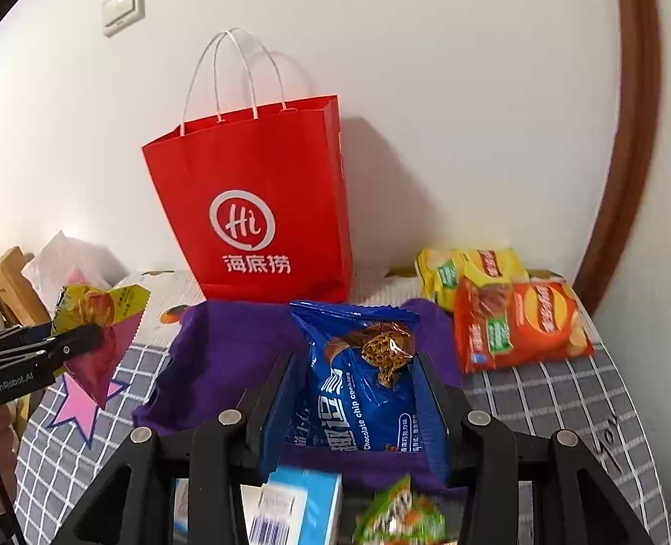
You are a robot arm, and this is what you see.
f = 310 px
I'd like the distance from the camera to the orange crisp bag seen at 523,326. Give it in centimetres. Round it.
31 cm.

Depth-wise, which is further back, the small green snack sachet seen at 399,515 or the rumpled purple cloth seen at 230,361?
The rumpled purple cloth.

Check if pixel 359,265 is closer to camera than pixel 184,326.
Nope.

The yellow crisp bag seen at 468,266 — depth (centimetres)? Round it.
39 cm.

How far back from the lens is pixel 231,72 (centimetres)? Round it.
34 cm.

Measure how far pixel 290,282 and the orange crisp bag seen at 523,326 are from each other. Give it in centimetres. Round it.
30 cm.

